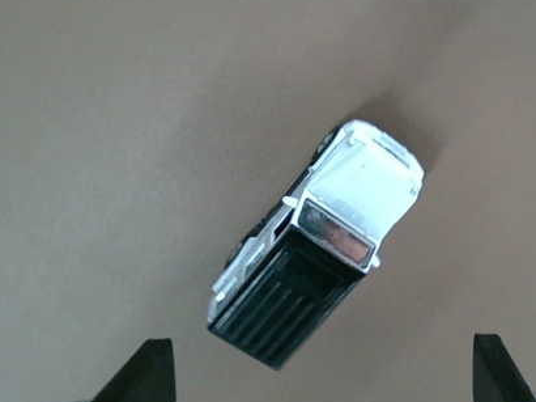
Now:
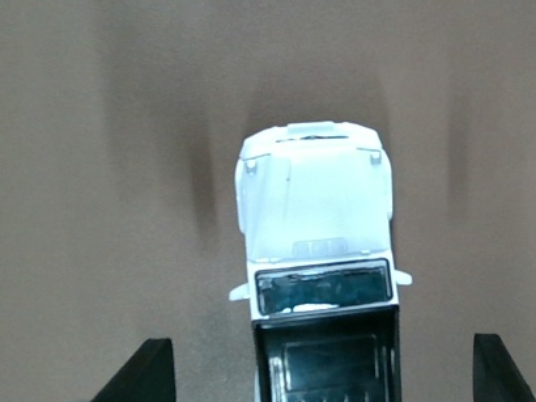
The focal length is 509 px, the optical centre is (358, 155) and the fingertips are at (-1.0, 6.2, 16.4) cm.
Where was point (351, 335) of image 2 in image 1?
[331, 270]
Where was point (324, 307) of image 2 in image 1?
[329, 245]
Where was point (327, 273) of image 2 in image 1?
[341, 227]
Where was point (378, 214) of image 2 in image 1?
[391, 219]
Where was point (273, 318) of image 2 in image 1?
[301, 230]
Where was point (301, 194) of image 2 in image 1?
[362, 178]
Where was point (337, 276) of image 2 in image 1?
[345, 234]
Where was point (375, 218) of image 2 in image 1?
[387, 221]
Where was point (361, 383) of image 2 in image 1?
[316, 295]
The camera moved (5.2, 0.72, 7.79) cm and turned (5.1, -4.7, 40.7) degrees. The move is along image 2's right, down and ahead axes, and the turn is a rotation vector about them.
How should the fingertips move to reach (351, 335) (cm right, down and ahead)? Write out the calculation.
Same point in image 1: (331, 270)
Lens distortion: small
Without the rotation = (331, 270) rotated by (-5.1, 4.7, -40.7) degrees = (469, 291)
Parallax in x = 469 - 351 = 118 px
Pixels from centre = 469 - 358 = 111 px
Depth = (focal length · move right - pixels from centre · move ahead) / parallax = (509 · 5.2 - 111 · 7.79) / 118 = (2646.8 - 864.69) / 118 = 1782.11 / 118 = 15.1 cm
Right of the camera = (x - centre x) · depth / focal length = (351 - 358) · 15.1 / 509 = -0.2 cm
Down from the camera = (y - centre y) · depth / focal length = (335 - 155) · 15.1 / 509 = 5.3 cm
Offset = (right, down, depth) - fingertips = (-0.2, 5.3, 15.1) - (-1.0, 6.2, 16.4) = (0.8, -0.9, -1.3) cm
Between the fingers? yes
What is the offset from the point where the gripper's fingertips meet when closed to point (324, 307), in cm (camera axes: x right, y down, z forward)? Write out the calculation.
Same point in image 1: (329, 245)
Lens distortion: small
Without the rotation = (329, 245) rotated by (-5.1, 4.7, -40.7) degrees = (450, 272)
Parallax in x = 450 - 324 = 126 px
Pixels from centre = 450 - 358 = 92 px
Depth = (focal length · move right - pixels from centre · move ahead) / parallax = (509 · 5.2 - 92 · 7.79) / 126 = (2646.8 - 716.68) / 126 = 1930.12 / 126 = 15.3 cm
Right of the camera = (x - centre x) · depth / focal length = (324 - 358) · 15.3 / 509 = -1.0 cm
Down from the camera = (y - centre y) · depth / focal length = (307 - 155) · 15.3 / 509 = 4.6 cm
Offset = (right, down, depth) - fingertips = (-1.0, 4.6, 15.3) - (-1.0, 6.2, 16.4) = (0.0, -1.6, -1.1) cm
Between the fingers? maybe
